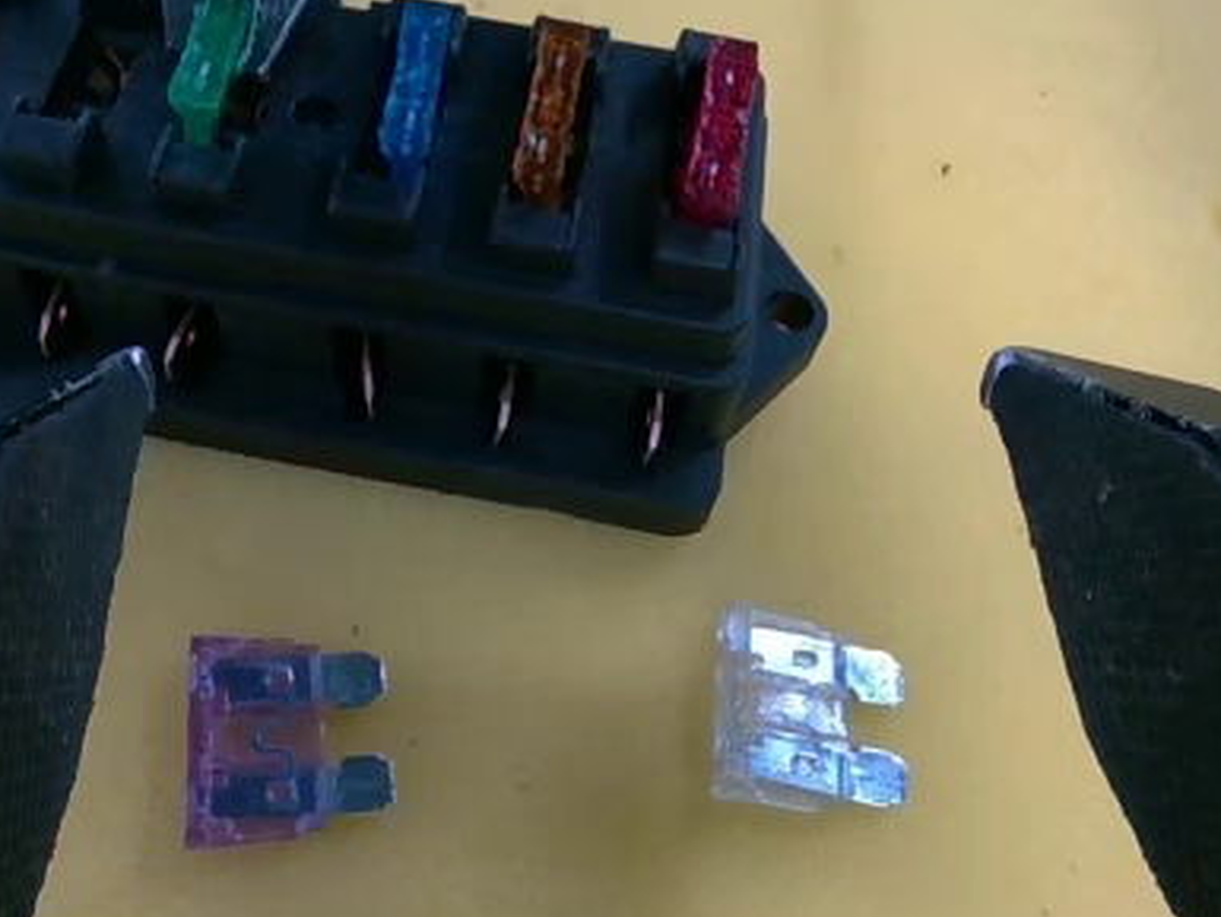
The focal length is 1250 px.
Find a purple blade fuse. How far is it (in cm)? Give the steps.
Position in the image: (274, 737)
Opposite edges: (290, 642), (290, 839)
Apparent size = 839 - 642 = 197 px
True size ≈ 1.9 cm
Distance from the camera = focal length * true size / apparent size = 1250 * 1.9 / 197 = 12.1 cm
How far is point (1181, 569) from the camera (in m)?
0.077
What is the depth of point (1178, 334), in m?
0.160
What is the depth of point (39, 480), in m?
0.079
